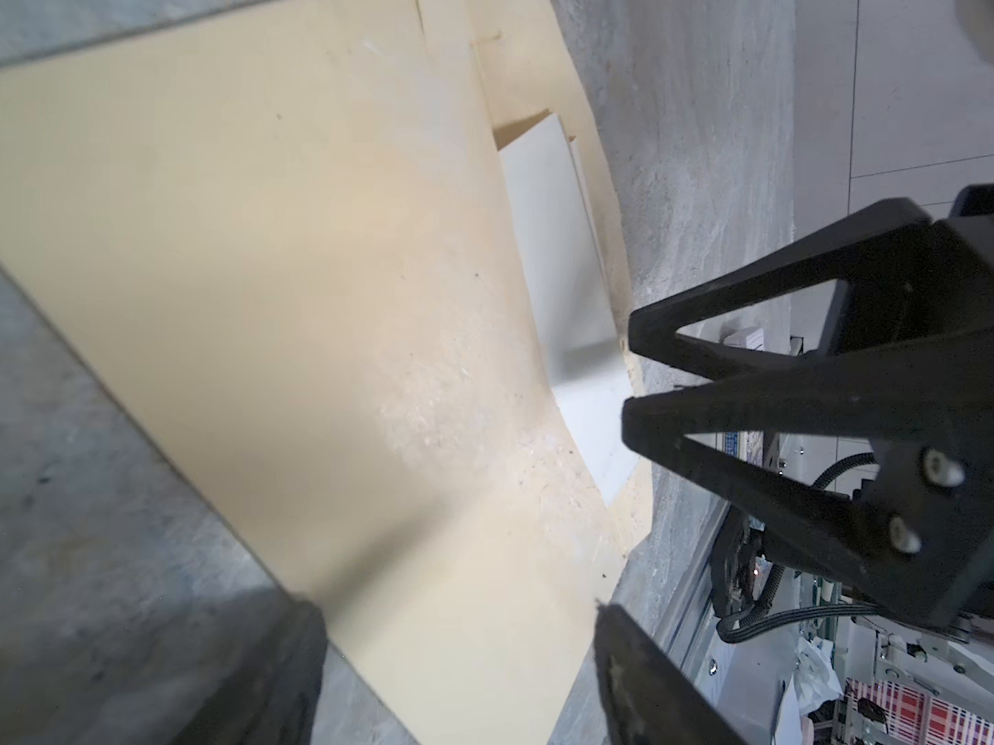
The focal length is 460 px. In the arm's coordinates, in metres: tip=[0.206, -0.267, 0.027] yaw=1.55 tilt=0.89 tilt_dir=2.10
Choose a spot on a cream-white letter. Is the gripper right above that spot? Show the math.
Cream-white letter: pixel (567, 279)
Spot straight below the gripper: (383, 585)
Offset right in the image: about 0.075 m
Offset up in the image: about 0.075 m
Image right, in the arm's axes = (cos(yaw), sin(yaw)) = (cos(1.55), sin(1.55)) = (0.021, 1.000)
Image up, in the arm's axes = (-sin(yaw), cos(yaw)) = (-1.000, 0.021)
Move = offset right * image right + offset up * image up = 0.075 * (0.021, 1.000) + 0.075 * (-1.000, 0.021) = (-0.073, 0.077) m
Goal = tip + move = (0.206, -0.267) + (-0.073, 0.077) = (0.133, -0.190) m
Length of the move = sqrt((-0.073)^2 + 0.077^2) = 0.106 m
Lined up (within 0.02 m)? 0.106 >= 0.02, so no
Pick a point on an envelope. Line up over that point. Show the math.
Envelope: pixel (288, 279)
Spot straight below the gripper: (383, 585)
Offset right in the image: about -0.023 m
Offset up in the image: about 0.067 m
Image right, in the arm's axes = (cos(yaw), sin(yaw)) = (cos(1.55), sin(1.55)) = (0.021, 1.000)
Image up, in the arm's axes = (-sin(yaw), cos(yaw)) = (-1.000, 0.021)
Move = offset right * image right + offset up * image up = -0.023 * (0.021, 1.000) + 0.067 * (-1.000, 0.021) = (-0.067, -0.022) m
Goal = tip + move = (0.206, -0.267) + (-0.067, -0.022) = (0.139, -0.289) m
Length of the move = sqrt((-0.067)^2 + (-0.022)^2) = 0.071 m
Already lined up (within 0.02 m)? 0.071 >= 0.02, so no
